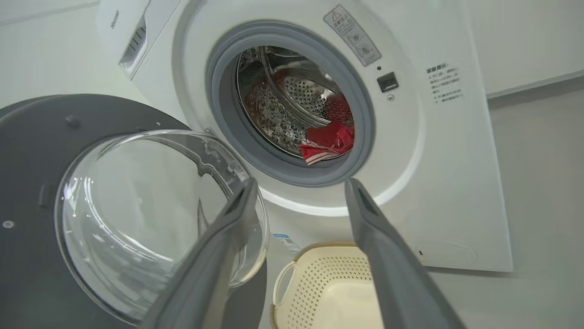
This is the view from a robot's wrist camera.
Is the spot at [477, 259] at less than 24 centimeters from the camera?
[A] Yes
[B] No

B

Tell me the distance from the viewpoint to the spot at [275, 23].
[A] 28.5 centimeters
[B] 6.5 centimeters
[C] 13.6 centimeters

A

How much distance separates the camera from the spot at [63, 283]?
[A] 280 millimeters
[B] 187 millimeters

B

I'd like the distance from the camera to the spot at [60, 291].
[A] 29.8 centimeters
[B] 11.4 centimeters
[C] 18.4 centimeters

C

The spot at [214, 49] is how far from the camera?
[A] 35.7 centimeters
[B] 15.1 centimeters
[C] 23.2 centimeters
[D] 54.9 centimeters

A

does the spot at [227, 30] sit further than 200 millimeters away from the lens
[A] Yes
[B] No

A

